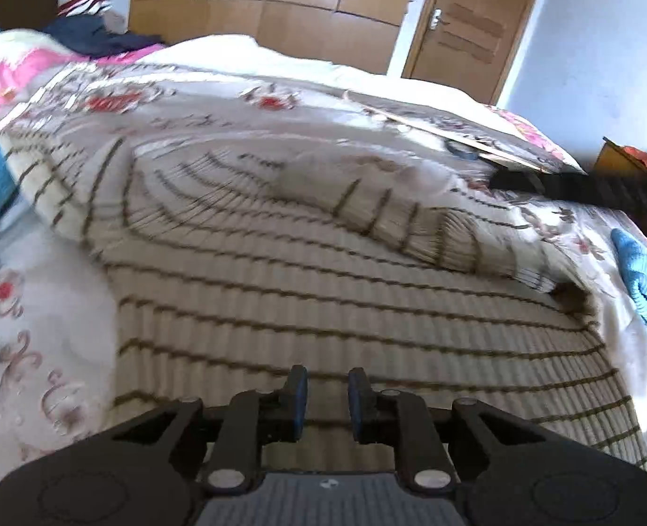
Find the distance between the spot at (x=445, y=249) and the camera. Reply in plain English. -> Roughly 26.7 cm.
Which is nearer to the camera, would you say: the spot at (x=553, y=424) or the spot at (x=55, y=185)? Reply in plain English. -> The closer one is the spot at (x=553, y=424).
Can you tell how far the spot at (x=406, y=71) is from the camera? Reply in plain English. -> 238.0 cm, roughly.
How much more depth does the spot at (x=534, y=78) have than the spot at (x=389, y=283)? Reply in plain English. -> About 191.5 cm further away.
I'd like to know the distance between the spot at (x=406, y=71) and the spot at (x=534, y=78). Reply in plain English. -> They're about 105.3 cm apart.
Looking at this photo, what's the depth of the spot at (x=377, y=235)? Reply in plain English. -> 26.8 cm from the camera.
